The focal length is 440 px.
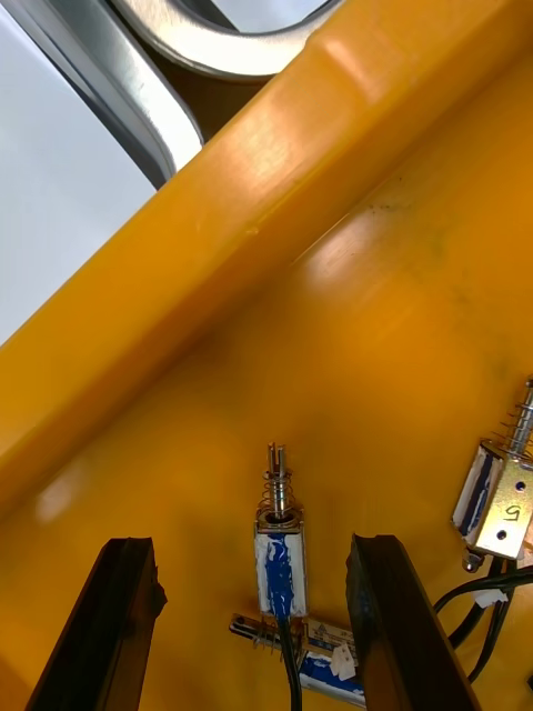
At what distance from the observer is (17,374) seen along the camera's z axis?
0.075 meters

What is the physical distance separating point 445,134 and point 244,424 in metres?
0.106

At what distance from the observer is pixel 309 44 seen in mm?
66

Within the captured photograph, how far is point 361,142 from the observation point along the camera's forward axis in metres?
0.070

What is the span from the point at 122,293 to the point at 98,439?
0.088m

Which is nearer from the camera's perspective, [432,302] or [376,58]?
[376,58]

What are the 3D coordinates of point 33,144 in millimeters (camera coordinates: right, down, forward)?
(-68, -62, 133)

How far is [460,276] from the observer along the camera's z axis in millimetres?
131

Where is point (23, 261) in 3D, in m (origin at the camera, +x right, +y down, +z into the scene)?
(-0.074, -0.026, 0.138)

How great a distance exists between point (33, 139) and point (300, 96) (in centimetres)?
10.3

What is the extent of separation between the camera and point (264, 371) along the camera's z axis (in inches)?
5.45

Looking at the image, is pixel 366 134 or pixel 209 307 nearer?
pixel 366 134

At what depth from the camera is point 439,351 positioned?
0.439ft

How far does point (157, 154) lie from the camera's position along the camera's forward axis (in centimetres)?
11.3

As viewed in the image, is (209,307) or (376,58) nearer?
(376,58)

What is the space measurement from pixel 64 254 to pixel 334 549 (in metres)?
0.129

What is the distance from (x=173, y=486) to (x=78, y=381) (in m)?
0.082

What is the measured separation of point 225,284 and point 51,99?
9.5 centimetres

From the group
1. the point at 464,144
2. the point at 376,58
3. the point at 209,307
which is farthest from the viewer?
the point at 464,144

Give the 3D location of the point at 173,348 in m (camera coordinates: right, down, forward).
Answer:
(-0.021, 0.001, 0.110)

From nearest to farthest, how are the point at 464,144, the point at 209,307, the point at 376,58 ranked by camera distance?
the point at 376,58, the point at 209,307, the point at 464,144

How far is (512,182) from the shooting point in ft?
0.416

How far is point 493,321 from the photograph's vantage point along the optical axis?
0.432ft
